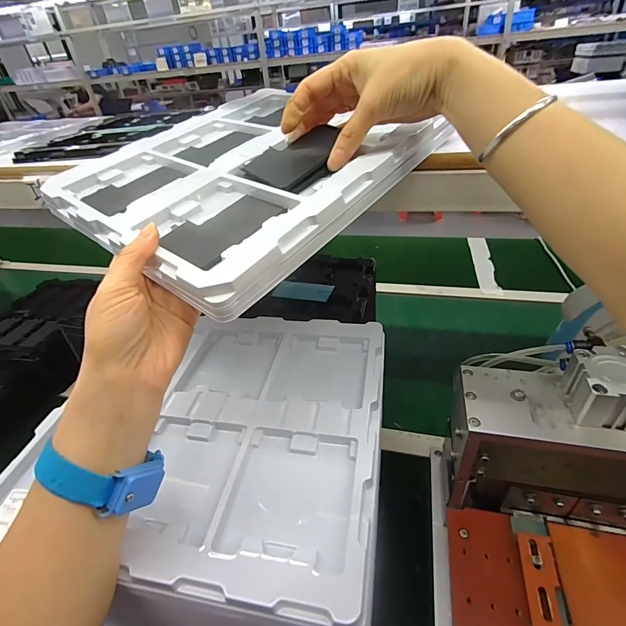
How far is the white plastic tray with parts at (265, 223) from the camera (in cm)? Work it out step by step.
Endpoints: (42, 195), (452, 130)
Actual span ≈ 39.6 cm
Span in pixels = √((452 - 42)² + (195 - 130)²) = 415 px
Focal length ≈ 360 px
Depth = focal length · actual span / span in pixels = 360 · 39.6 / 415 = 34.4 cm
